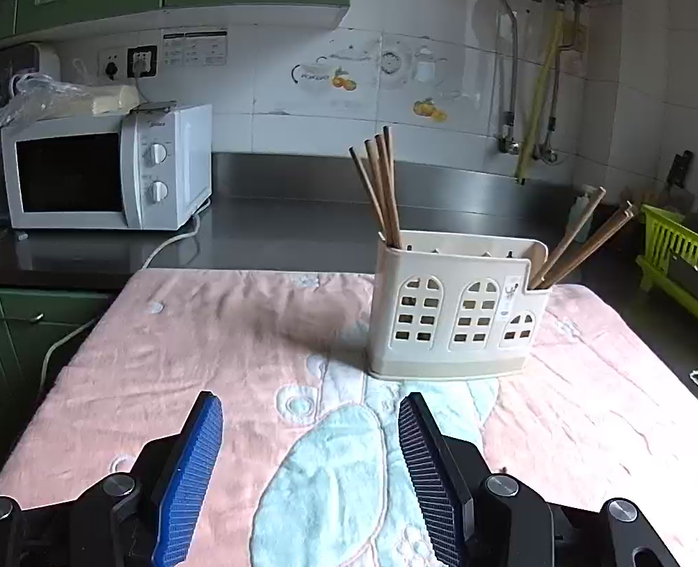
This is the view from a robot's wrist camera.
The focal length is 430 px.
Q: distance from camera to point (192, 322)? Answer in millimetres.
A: about 502 mm
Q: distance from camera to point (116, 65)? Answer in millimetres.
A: about 939 mm
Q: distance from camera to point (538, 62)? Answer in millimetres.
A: about 1055 mm
